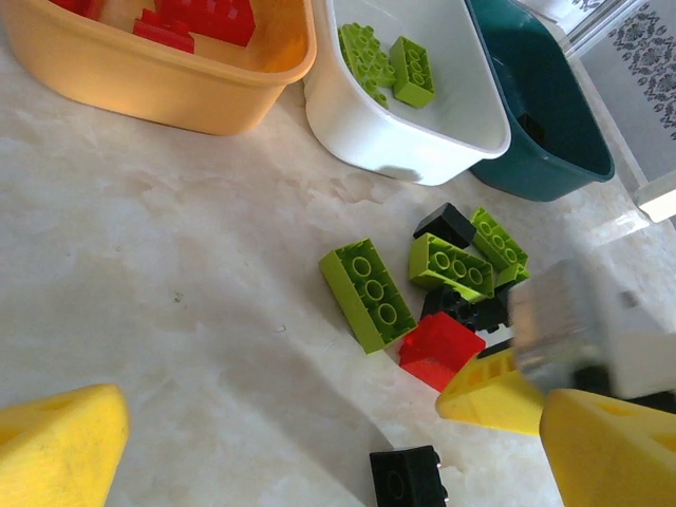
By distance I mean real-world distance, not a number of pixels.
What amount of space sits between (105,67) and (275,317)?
150mm

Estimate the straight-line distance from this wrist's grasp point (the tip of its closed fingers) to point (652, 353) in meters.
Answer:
0.097

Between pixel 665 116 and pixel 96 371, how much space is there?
0.891m

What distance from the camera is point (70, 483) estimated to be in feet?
0.247

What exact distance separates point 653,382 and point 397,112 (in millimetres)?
311

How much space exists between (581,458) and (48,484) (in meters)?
0.098

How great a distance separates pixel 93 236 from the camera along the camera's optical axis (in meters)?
0.202

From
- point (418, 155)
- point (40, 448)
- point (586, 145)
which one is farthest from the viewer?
point (586, 145)

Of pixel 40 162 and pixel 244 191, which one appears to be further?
pixel 244 191

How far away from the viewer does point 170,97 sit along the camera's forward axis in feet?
0.721

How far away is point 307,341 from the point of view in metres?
0.236

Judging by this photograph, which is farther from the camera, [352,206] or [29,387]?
[352,206]

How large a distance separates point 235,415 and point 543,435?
0.480 feet

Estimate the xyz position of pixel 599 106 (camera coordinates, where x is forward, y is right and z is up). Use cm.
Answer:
(68.4, 44.7, 25.1)

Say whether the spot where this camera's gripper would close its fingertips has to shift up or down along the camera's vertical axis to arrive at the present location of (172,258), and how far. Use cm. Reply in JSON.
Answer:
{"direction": "up", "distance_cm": 3.4}

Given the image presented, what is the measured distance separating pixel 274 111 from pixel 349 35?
0.131m

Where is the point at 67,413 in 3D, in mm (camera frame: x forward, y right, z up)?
(75, -48, -29)

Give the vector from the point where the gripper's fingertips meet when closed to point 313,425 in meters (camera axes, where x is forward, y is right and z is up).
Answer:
(0.123, -0.010, -0.054)

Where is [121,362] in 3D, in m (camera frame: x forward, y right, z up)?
(0.185, -0.094, -0.047)

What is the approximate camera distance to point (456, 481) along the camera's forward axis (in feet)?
0.807

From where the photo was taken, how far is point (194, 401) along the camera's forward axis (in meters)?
0.194

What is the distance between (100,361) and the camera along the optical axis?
18.1cm

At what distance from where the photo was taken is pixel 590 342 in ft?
0.371

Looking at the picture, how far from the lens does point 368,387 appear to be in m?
0.243

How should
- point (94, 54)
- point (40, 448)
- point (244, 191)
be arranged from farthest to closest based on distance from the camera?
point (244, 191) > point (94, 54) > point (40, 448)

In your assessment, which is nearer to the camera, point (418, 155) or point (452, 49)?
point (418, 155)

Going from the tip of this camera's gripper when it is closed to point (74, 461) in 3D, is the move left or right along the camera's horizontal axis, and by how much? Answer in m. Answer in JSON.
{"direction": "left", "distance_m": 0.048}
